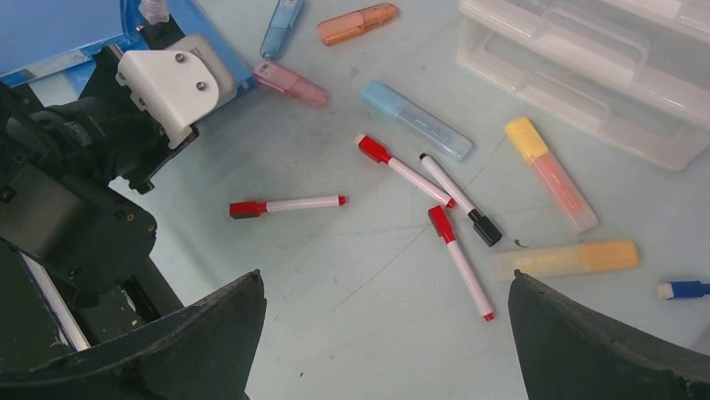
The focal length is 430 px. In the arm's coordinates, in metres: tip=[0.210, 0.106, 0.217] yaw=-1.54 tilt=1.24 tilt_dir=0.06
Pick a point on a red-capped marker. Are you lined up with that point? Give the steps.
Red-capped marker: at (437, 213)
Where the gripper would land if lowered straight down: (411, 341)
Error right in the picture ≈ 0.025 m
Error up in the picture ≈ 0.105 m
Picture right, in the arm's axes = (cos(yaw), sin(yaw)) = (cos(-1.54), sin(-1.54)) = (0.031, -1.000)
Picture up, in the arm's axes = (-sin(yaw), cos(yaw)) = (1.000, 0.031)
Move = error right × picture right + error up × picture up = 0.025 × (0.031, -1.000) + 0.105 × (1.000, 0.031) = (0.106, -0.022) m
Target = tip + move = (0.210, 0.106) + (0.106, -0.022) = (0.316, 0.084) m
Distance to move = √(0.106² + (-0.022)²) = 0.108 m
Lined up (within 0.02 m)? 0.108 ≥ 0.02, so no
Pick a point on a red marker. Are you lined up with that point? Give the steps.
Red marker: at (248, 208)
Where the gripper would land if lowered straight down: (411, 341)
Error right in the picture ≈ -0.143 m
Error up in the picture ≈ 0.117 m
Picture right, in the arm's axes = (cos(yaw), sin(yaw)) = (cos(-1.54), sin(-1.54)) = (0.031, -1.000)
Picture up, in the arm's axes = (-sin(yaw), cos(yaw)) = (1.000, 0.031)
Move = error right × picture right + error up × picture up = -0.143 × (0.031, -1.000) + 0.117 × (1.000, 0.031) = (0.113, 0.147) m
Target = tip + move = (0.210, 0.106) + (0.113, 0.147) = (0.323, 0.253) m
Distance to move = √(0.113² + 0.147²) = 0.185 m
Lined up (within 0.02 m)? 0.185 ≥ 0.02, so no
